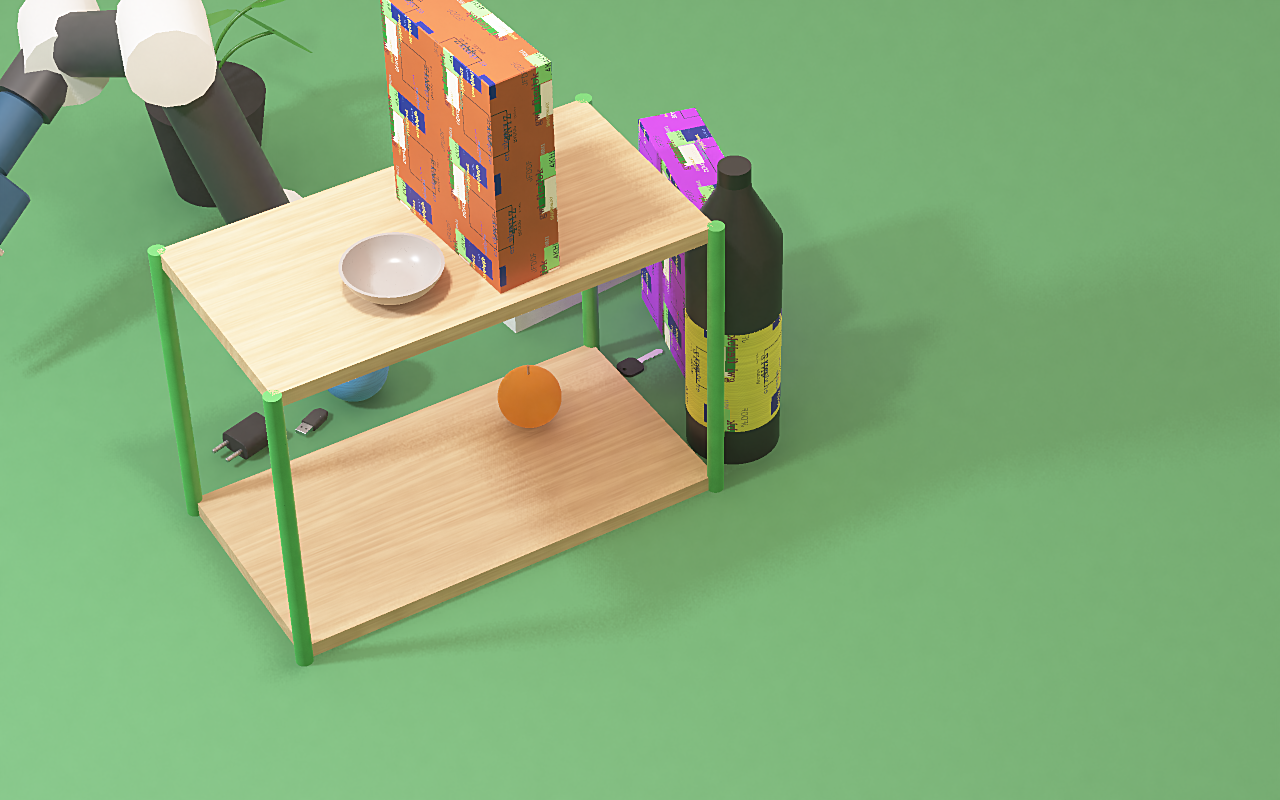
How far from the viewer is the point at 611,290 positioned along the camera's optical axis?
3.015 metres

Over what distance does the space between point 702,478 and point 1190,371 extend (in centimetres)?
49.8

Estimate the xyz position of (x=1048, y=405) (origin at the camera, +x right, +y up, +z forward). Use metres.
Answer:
(0.387, -0.005, 2.872)

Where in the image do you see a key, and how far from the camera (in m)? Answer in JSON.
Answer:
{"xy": [636, 364], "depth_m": 2.923}

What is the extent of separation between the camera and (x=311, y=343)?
2484 mm

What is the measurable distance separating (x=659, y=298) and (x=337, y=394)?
327 millimetres

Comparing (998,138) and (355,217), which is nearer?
(355,217)

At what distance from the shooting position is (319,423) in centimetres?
286.0

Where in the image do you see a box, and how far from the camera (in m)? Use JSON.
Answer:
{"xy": [473, 135], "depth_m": 2.451}

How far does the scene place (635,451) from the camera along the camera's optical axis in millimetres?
2809

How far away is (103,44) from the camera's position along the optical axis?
2731 mm

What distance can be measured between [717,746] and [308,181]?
2.963 feet

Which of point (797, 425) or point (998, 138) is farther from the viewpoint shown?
point (998, 138)

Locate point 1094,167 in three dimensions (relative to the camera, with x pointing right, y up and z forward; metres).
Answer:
(0.474, 0.242, 3.159)

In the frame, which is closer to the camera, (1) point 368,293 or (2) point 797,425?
(1) point 368,293

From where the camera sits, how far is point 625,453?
2807 millimetres

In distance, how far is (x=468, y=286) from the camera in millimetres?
2538

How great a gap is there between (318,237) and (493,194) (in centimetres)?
20.4

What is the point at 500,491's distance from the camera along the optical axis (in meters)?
2.770
